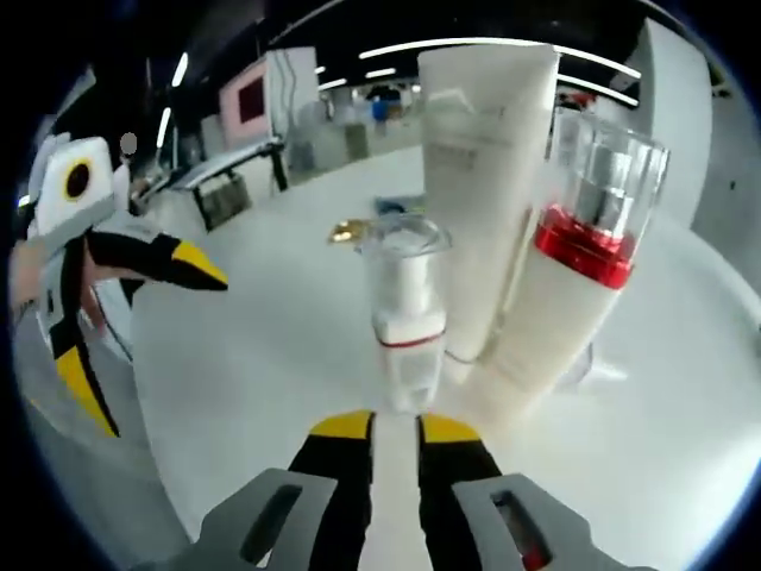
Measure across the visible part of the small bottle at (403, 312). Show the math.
True span: about 2.7 cm
Edges: (372, 311), (445, 315)
Span in the image = sqrt((445 - 372)^2 + (315 - 311)^2) = 73 px
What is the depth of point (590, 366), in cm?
15.6
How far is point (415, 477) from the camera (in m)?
0.121
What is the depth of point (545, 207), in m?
0.070
